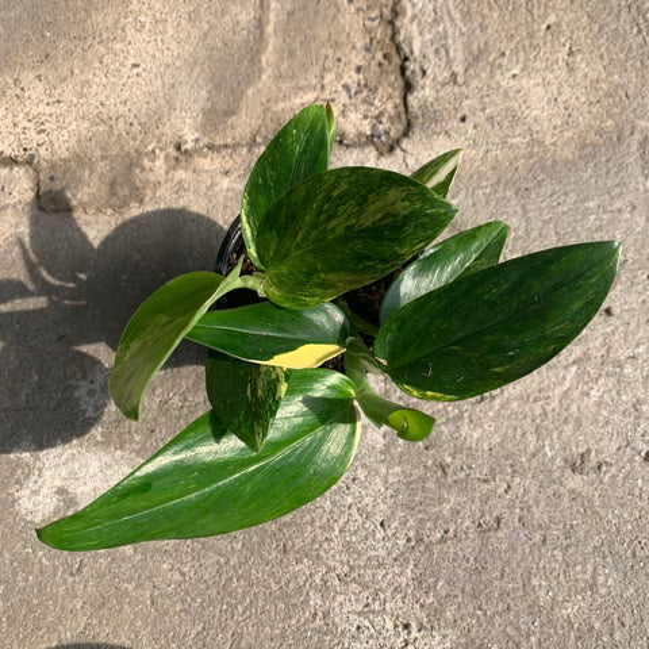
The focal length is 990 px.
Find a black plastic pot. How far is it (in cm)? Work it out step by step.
Location: (229, 262)
Edge pixels: (233, 221), (235, 306)
Apparent size = sqrt((235 - 233)**2 + (306 - 221)**2) = 85 px
True size ~ 5.4 cm
Distance = focal length * true size / apparent size = 990 * 5.4 / 85 = 62.9 cm
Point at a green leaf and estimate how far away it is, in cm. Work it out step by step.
Location: (225, 472)
Edge pixels: (52, 545), (357, 418)
Apparent size = sqrt((357 - 52)**2 + (545 - 418)**2) = 330 px
True size ~ 17.4 cm
Distance = focal length * true size / apparent size = 990 * 17.4 / 330 = 52.2 cm
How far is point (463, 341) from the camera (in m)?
0.499
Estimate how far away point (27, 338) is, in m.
0.712
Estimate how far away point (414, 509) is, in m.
0.713
